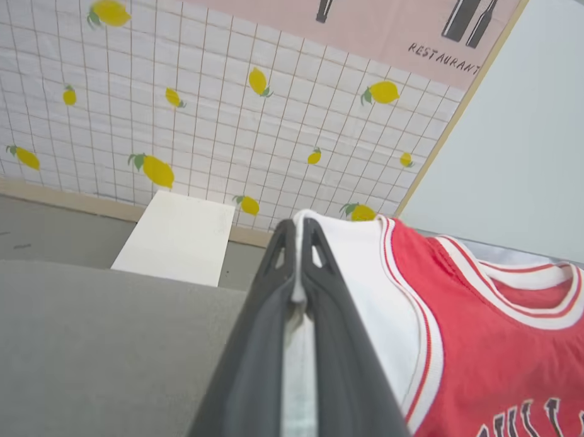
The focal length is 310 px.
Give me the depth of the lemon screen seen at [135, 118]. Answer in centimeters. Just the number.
71.5
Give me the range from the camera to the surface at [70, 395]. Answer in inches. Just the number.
10.6
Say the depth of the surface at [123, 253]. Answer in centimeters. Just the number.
67.2
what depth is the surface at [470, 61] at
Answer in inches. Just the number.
26.1
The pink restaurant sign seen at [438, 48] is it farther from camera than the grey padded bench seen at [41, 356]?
Yep
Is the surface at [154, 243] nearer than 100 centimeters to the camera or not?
Yep
